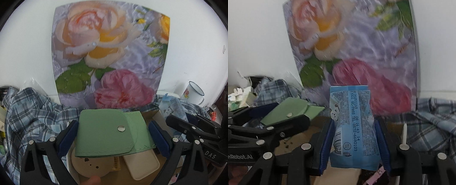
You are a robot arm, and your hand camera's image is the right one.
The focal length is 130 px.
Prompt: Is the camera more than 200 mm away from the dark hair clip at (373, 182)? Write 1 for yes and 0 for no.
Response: 0

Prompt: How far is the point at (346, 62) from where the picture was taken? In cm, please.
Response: 24.4 cm

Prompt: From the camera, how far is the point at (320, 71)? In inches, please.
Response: 11.7 in

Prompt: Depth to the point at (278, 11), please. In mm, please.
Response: 298 mm

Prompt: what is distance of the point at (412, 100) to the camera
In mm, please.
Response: 202 mm

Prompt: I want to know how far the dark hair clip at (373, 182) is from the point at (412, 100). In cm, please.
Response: 14.7 cm

